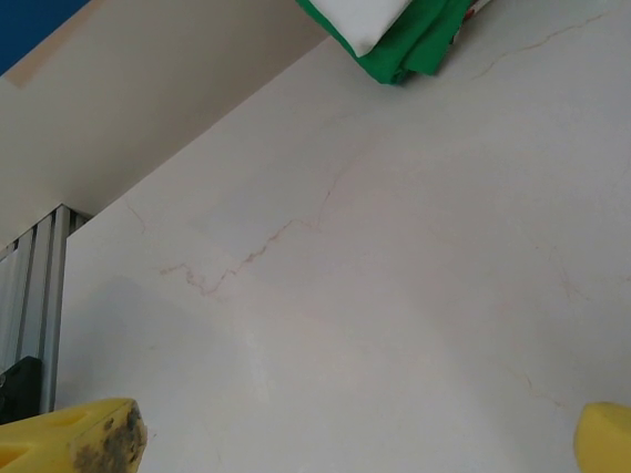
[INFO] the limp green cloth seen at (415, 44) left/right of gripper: Right
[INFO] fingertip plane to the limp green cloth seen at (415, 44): 273 mm
